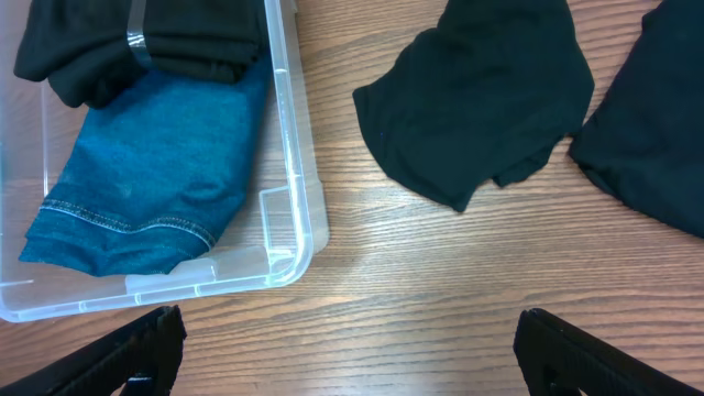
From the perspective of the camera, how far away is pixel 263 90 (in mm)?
372

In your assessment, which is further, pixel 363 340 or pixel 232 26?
pixel 363 340

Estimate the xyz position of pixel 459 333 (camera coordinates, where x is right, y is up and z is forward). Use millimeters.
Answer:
(106, -132, 343)

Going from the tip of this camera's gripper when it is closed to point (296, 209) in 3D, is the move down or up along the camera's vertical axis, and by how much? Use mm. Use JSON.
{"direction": "up", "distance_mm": 26}

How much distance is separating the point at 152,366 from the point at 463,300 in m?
0.313

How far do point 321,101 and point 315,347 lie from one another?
263 mm

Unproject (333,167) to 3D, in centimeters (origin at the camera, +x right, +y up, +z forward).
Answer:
(-1.6, 3.1, 38.5)

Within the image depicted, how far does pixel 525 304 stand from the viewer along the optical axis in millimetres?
334

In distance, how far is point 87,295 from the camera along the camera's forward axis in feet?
0.939

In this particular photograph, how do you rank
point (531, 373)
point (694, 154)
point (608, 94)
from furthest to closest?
1. point (608, 94)
2. point (694, 154)
3. point (531, 373)

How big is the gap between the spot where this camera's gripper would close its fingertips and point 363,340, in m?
0.288

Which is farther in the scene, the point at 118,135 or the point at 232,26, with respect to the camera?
the point at 118,135

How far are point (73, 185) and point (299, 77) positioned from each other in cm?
24.5

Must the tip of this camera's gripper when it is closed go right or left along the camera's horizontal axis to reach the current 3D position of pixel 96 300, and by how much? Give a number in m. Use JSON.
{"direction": "left", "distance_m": 0.193}

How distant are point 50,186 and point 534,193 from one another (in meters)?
0.467

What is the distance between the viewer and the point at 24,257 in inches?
11.95

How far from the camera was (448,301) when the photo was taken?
348 mm

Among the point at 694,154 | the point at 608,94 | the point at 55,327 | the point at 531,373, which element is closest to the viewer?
the point at 531,373

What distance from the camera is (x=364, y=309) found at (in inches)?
14.30

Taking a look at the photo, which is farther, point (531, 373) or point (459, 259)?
point (459, 259)

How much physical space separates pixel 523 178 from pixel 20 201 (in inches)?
18.14

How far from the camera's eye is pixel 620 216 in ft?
1.070

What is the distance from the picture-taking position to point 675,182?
0.299m

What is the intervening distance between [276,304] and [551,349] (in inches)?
13.26

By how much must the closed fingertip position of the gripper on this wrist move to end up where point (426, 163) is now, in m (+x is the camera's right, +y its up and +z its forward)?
(0.077, 0.068, 0.258)

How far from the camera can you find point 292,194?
248 millimetres

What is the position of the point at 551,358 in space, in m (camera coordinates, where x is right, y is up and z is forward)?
(0.045, -0.036, 0.079)
